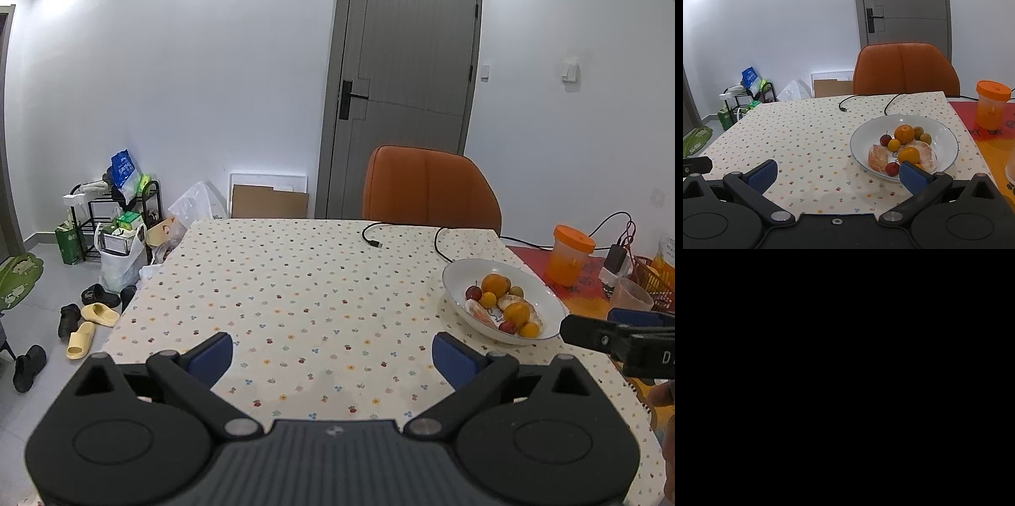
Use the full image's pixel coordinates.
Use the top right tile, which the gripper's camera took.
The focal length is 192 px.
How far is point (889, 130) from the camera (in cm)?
41.2
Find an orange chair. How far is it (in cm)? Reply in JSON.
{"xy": [906, 67], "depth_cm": 77.0}
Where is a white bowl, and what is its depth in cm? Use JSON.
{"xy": [947, 135], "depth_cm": 33.7}
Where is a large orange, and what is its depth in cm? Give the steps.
Pixel: (904, 134)
Edges: (897, 139), (913, 127)
Size in the image = sqrt((913 - 897)^2 + (139 - 127)^2) = 20 px
Actual size ≈ 4.0 cm
Distance = focal length * actual size / size in the image = 192 * 4.0 / 20 = 38.4 cm
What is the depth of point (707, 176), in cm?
35.1
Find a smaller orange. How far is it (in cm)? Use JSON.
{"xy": [909, 155], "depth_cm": 30.3}
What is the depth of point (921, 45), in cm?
75.6
